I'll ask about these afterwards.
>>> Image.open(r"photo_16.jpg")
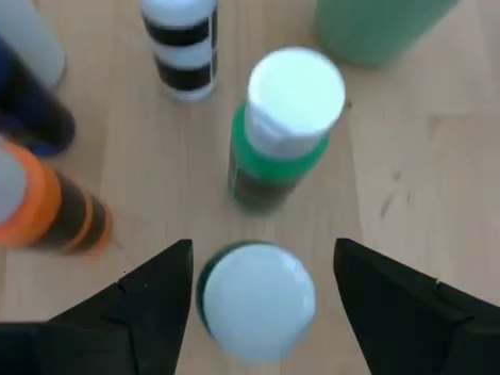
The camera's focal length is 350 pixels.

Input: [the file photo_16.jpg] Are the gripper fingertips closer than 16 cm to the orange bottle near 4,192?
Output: yes
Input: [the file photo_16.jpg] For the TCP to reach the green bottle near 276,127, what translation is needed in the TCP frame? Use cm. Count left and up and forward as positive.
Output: -0.2, 4.0, -0.4
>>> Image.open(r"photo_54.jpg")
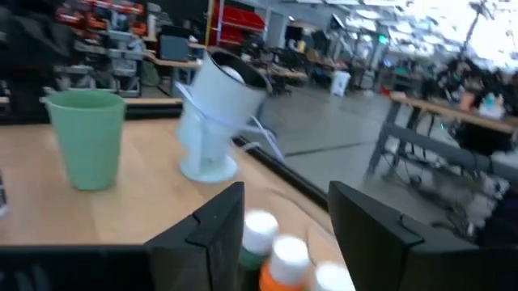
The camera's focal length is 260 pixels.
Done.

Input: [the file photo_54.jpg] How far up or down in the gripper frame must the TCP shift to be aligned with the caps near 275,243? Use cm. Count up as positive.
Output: -7.5
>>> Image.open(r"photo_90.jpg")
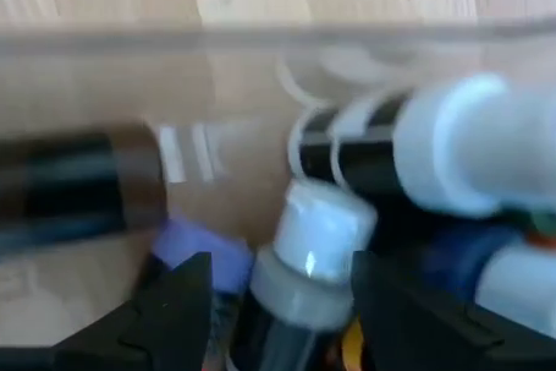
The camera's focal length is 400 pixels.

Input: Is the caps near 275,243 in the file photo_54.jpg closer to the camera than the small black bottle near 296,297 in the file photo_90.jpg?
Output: no
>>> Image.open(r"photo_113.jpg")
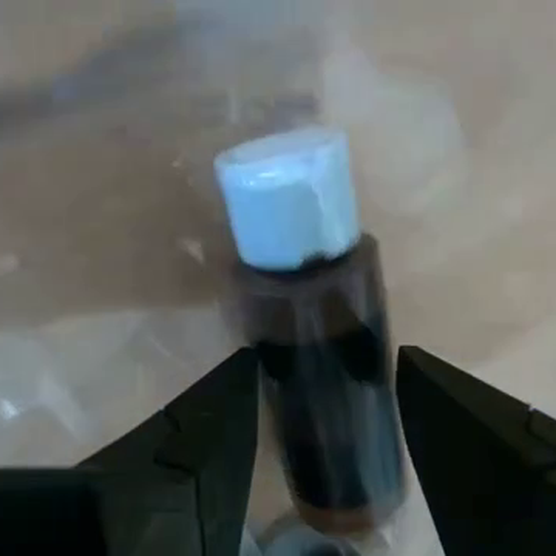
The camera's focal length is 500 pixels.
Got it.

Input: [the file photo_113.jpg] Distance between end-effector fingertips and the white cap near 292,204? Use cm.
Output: 3.9
